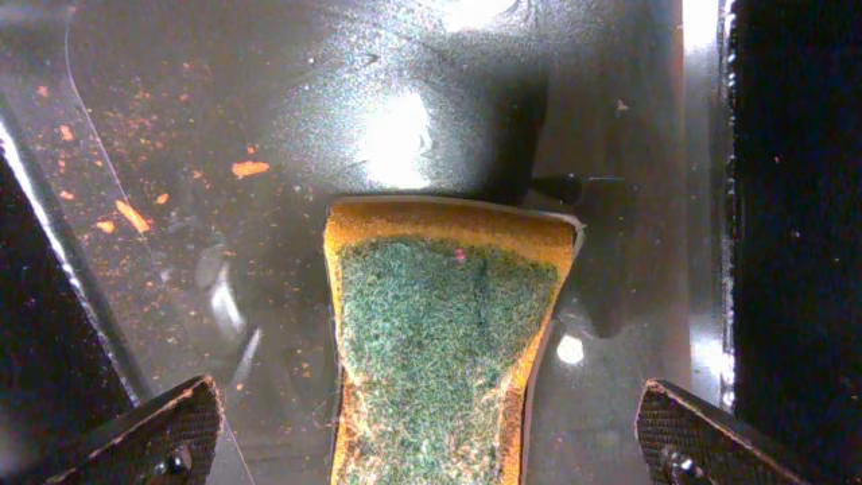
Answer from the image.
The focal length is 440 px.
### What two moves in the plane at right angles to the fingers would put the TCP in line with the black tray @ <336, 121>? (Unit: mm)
left 22mm / up 53mm

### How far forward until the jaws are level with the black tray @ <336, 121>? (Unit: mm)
roughly 35mm

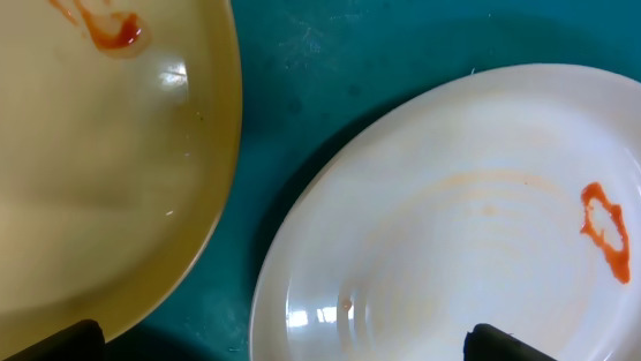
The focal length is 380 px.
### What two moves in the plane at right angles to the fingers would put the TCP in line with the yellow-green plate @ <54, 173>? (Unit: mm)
left 74mm / up 29mm

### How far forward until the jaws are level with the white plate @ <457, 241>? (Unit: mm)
roughly 59mm

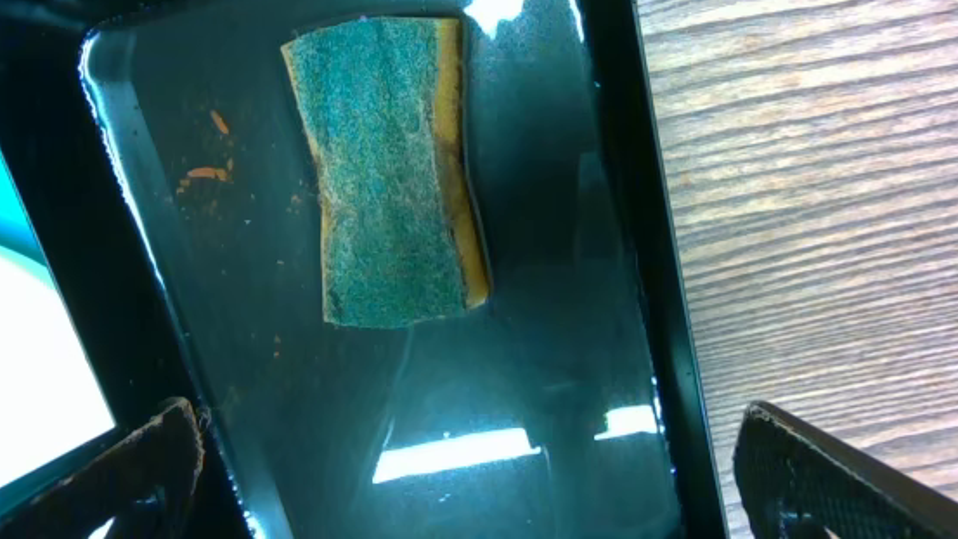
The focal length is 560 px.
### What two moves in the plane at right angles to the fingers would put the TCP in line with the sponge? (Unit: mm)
left 23mm / up 13mm

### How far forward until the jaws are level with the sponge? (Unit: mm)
roughly 91mm

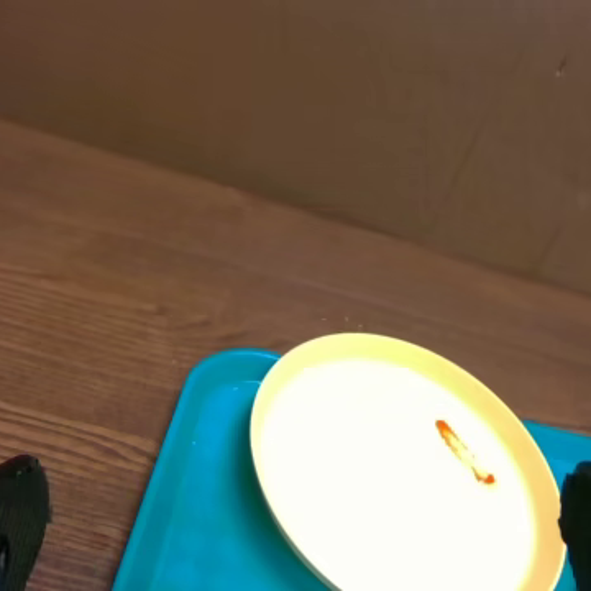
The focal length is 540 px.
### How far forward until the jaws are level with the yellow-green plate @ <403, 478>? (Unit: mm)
roughly 161mm

